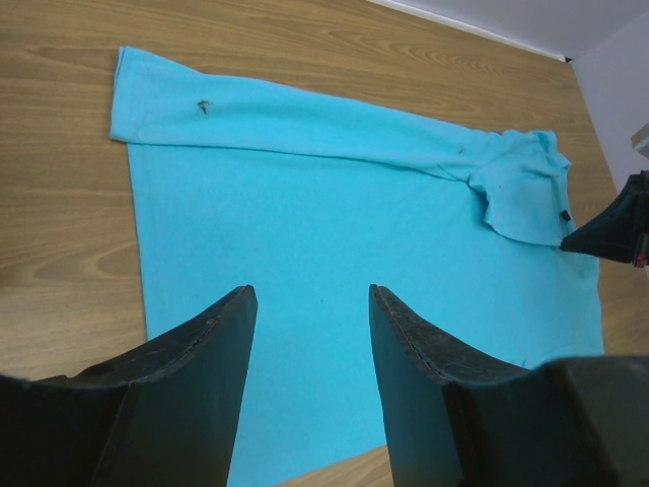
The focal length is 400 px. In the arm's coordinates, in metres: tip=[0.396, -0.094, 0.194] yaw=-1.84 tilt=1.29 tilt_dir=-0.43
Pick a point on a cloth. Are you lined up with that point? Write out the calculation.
Cloth: pixel (300, 195)
Spot straight below the gripper: (204, 344)
Error right in the picture ≈ 0.074 m
Error up in the picture ≈ 0.141 m
Picture right, in the arm's axes = (cos(yaw), sin(yaw)) = (cos(-1.84), sin(-1.84)) = (-0.266, -0.964)
Picture up, in the arm's axes = (-sin(yaw), cos(yaw)) = (0.964, -0.266)
Move = error right * picture right + error up * picture up = 0.074 * (-0.266, -0.964) + 0.141 * (0.964, -0.266) = (0.116, -0.109) m
New position = tip + move = (0.396, -0.094) + (0.116, -0.109) = (0.512, -0.203) m
Distance to move = sqrt(0.116^2 + (-0.109)^2) = 0.159 m
Lined up (within 0.02 m)? 0.159 >= 0.02, so no
